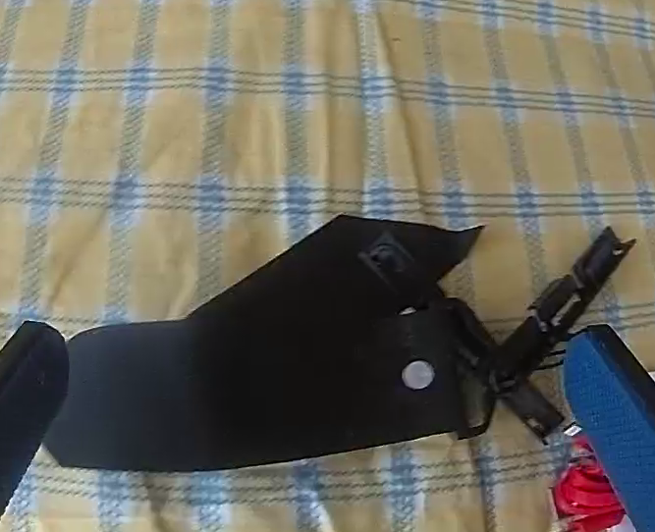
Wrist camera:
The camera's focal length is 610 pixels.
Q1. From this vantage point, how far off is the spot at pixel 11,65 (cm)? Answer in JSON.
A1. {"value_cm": 20.0}

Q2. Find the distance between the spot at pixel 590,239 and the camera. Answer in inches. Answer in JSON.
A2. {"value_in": 8.6}

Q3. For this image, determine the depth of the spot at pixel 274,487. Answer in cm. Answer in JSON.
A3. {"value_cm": 17.1}

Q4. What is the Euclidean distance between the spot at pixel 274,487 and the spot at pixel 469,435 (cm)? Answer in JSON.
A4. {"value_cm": 6.0}

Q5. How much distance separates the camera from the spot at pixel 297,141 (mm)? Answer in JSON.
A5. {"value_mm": 209}

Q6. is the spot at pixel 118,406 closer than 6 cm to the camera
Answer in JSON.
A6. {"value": false}

